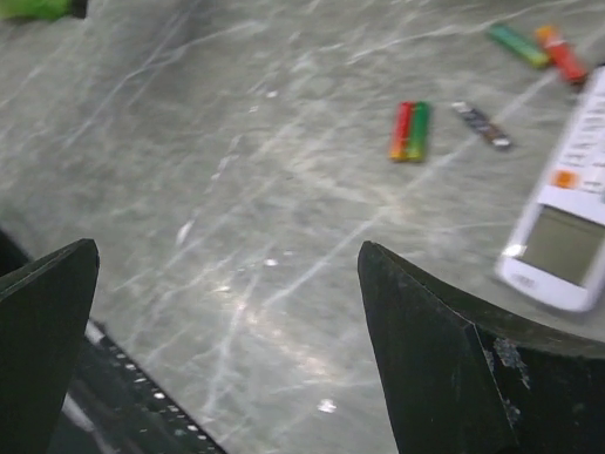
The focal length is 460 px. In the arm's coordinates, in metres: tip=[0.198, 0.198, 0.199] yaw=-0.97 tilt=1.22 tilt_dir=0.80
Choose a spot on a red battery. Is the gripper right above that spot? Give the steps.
Red battery: pixel (553, 43)
Where the gripper would land: (380, 294)
Offset right in the picture ≈ 0.125 m
Offset up in the picture ≈ 0.152 m
Picture right, in the arm's axes = (cos(yaw), sin(yaw)) = (cos(-0.97), sin(-0.97)) = (0.565, -0.825)
Picture up, in the arm's axes = (-sin(yaw), cos(yaw)) = (0.825, 0.565)
Move = offset right × picture right + offset up × picture up = 0.125 × (0.565, -0.825) + 0.152 × (0.825, 0.565) = (0.196, -0.017) m
Goal = tip + move = (0.198, 0.198) + (0.196, -0.017) = (0.394, 0.181) m
Distance to move = √(0.196² + (-0.017)²) = 0.197 m
Lined up (within 0.02 m)? 0.197 ≥ 0.02, so no
